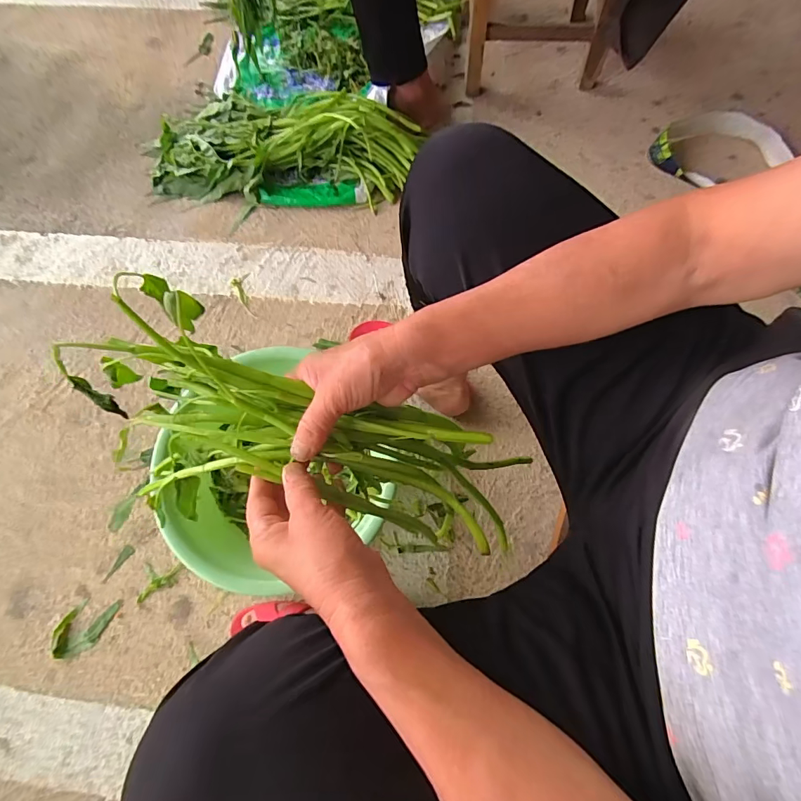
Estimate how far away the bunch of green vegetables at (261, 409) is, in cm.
35.0
